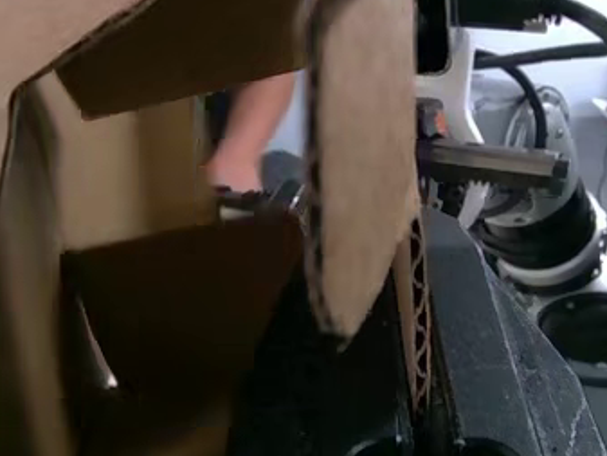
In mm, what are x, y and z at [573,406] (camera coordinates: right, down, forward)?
(25, 16, 66)

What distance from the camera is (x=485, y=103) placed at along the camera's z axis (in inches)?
12.23

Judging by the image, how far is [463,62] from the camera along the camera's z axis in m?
0.239

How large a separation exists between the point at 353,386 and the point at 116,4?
0.040 metres

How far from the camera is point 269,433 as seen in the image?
0.063 metres

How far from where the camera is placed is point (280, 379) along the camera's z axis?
0.067 metres

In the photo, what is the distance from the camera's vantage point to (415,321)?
71mm

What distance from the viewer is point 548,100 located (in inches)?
12.63

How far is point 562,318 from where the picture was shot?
411 mm

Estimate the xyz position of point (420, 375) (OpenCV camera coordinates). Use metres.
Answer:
(0.011, 0.013, 0.067)

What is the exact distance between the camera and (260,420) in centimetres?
6.4

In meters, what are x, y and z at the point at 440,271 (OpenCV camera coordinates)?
(0.015, 0.004, 0.077)

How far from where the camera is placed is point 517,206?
14.01 inches
